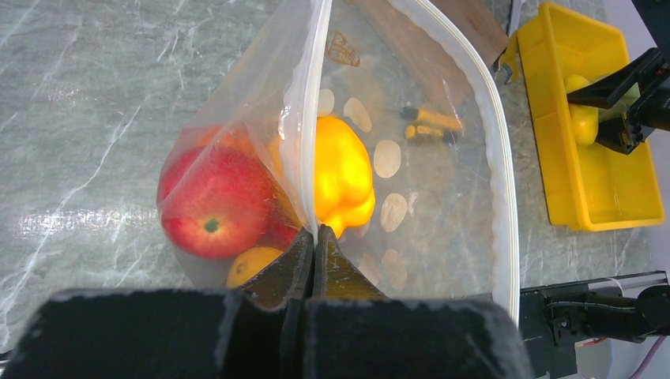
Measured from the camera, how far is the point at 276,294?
7.7cm

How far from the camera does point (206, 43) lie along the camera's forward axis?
13.70 inches

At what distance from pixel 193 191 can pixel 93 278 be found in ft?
0.458

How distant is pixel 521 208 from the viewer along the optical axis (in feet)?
1.707

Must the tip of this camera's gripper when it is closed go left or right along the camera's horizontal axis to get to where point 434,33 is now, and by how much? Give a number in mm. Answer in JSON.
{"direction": "right", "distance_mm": 56}

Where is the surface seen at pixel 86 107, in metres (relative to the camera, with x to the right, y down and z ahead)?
(-0.214, -0.073, 0.291)

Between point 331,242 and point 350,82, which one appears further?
point 350,82

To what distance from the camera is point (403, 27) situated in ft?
0.567

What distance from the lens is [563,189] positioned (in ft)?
1.695

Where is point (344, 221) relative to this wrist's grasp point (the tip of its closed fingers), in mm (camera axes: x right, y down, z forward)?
(13, 3, 82)

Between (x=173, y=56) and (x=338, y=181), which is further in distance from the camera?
(x=173, y=56)

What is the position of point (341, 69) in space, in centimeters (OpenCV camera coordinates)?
(0.5, -7.4, 20.7)

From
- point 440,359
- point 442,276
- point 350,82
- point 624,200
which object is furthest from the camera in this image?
point 624,200

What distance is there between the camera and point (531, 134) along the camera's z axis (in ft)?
1.852

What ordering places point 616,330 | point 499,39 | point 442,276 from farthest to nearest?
point 499,39, point 616,330, point 442,276

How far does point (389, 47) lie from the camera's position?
18.7 centimetres

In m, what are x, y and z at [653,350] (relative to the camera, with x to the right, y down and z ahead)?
(0.568, 0.283, 0.602)

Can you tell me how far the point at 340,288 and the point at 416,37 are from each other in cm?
14.5

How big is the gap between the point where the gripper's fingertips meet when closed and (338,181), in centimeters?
7.2

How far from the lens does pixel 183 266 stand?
297mm

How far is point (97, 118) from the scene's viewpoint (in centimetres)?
29.4

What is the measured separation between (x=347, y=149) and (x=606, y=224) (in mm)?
495

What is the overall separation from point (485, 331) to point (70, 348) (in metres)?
0.038

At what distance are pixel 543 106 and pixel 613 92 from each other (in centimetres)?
8.8

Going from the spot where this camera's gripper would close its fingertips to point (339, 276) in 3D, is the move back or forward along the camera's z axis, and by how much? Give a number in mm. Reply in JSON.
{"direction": "back", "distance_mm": 61}

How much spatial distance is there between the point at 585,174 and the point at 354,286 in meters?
0.699

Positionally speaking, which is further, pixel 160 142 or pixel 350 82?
pixel 160 142
